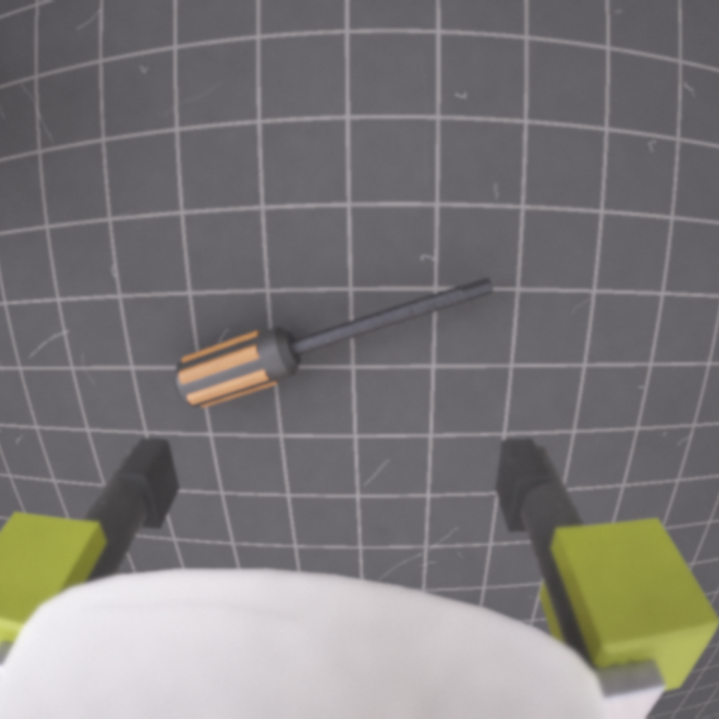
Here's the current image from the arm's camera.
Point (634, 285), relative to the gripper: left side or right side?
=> Right.
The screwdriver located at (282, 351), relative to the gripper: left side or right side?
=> Left.
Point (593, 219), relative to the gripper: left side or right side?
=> Right.
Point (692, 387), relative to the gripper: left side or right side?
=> Right.
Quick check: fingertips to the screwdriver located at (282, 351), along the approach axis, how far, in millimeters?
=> Approx. 64mm.
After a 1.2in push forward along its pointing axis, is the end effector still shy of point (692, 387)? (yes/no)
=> Yes.
